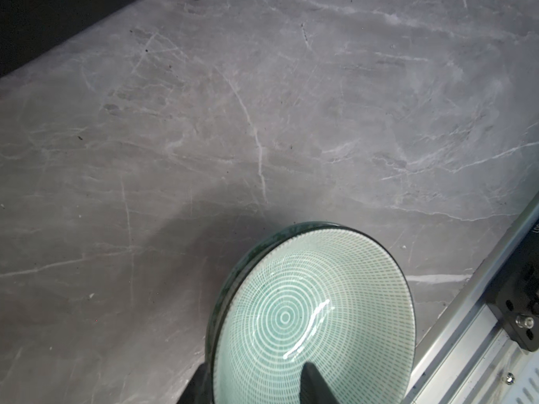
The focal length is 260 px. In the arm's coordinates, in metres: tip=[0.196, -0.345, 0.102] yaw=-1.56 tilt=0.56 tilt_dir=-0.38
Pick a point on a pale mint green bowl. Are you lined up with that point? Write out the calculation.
Pale mint green bowl: pixel (312, 323)
Spot straight below the gripper: (232, 329)
Gap right in the image ≈ 0.054 m
Gap up in the image ≈ -0.004 m
Image right, in the arm's axes = (cos(yaw), sin(yaw)) = (cos(-1.56), sin(-1.56)) = (0.011, -1.000)
Image up, in the arm's axes = (-sin(yaw), cos(yaw)) = (1.000, 0.011)
Move = gap right * image right + gap up * image up = 0.054 * (0.011, -1.000) + (-0.004) * (1.000, 0.011) = (-0.003, -0.054) m
Goal = tip + move = (0.196, -0.345) + (-0.003, -0.054) = (0.193, -0.399) m
Length of the move = sqrt((-0.003)^2 + (-0.054)^2) = 0.054 m
Lined up (within 0.02 m)? 0.054 >= 0.02, so no
